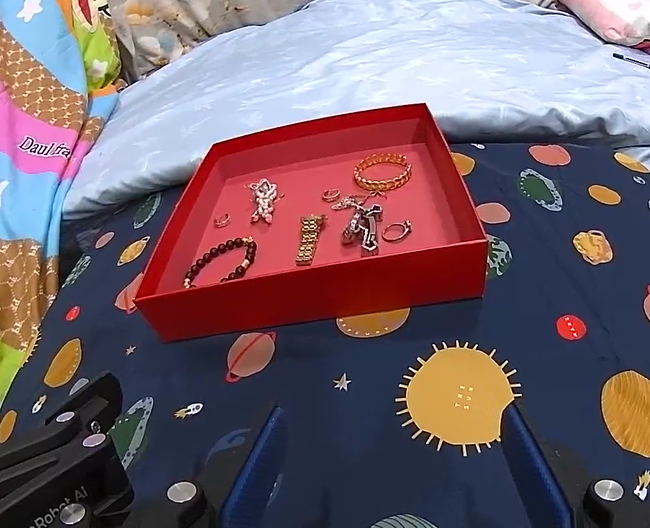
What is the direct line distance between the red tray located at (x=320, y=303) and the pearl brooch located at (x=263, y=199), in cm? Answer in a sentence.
The red tray located at (x=320, y=303) and the pearl brooch located at (x=263, y=199) are 16.1 cm apart.
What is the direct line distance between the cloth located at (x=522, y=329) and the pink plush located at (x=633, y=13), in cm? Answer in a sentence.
The cloth located at (x=522, y=329) and the pink plush located at (x=633, y=13) are 89.7 cm apart.
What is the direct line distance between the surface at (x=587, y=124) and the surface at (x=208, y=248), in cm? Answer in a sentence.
The surface at (x=587, y=124) and the surface at (x=208, y=248) are 43.6 cm apart.
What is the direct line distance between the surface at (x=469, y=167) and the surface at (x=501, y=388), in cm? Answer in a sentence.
The surface at (x=469, y=167) and the surface at (x=501, y=388) are 24.4 cm apart.
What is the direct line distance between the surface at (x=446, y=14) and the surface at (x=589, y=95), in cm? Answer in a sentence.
The surface at (x=446, y=14) and the surface at (x=589, y=95) are 58.0 cm apart.
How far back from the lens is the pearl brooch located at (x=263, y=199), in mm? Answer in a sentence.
The pearl brooch located at (x=263, y=199) lies at roughly 383 mm from the camera.
